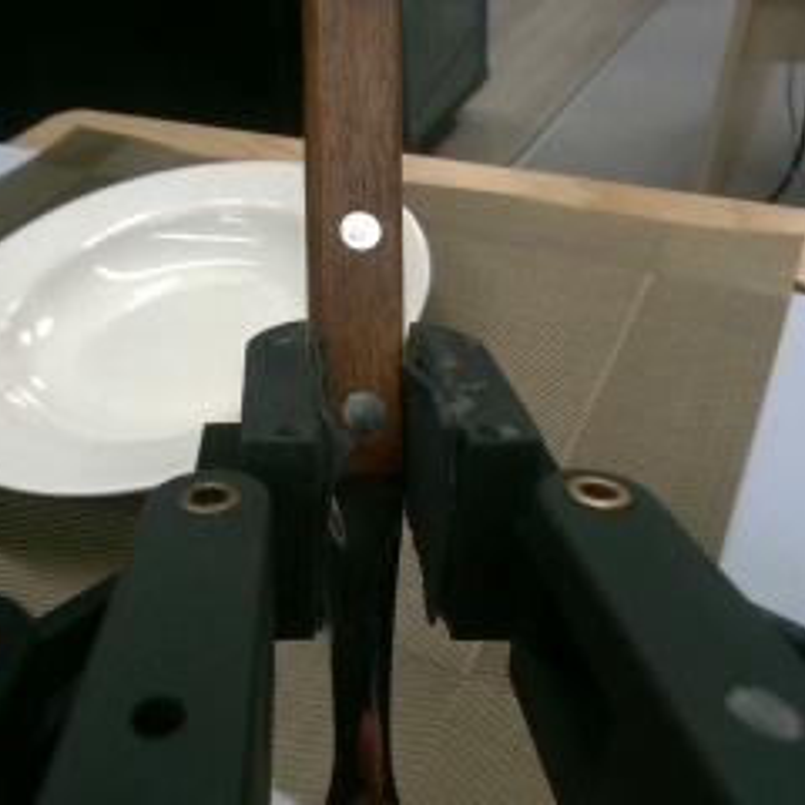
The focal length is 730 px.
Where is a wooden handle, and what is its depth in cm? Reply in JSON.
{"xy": [347, 132], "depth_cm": 9.8}
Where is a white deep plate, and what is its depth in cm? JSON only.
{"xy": [75, 373], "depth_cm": 31.1}
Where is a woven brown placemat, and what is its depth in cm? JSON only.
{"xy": [622, 310], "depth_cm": 30.1}
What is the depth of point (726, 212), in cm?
37.0
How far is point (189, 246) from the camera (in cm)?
35.5
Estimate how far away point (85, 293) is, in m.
0.34
